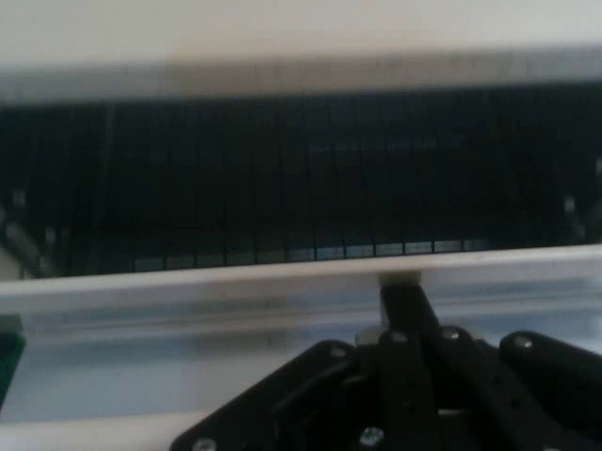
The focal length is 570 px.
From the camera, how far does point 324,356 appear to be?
130 millimetres

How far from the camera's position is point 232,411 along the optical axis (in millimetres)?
111

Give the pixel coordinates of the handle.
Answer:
(283, 283)

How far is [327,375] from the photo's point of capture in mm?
124

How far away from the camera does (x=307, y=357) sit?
0.13m

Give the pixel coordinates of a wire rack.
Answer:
(301,179)

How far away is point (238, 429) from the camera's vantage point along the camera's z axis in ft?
0.35
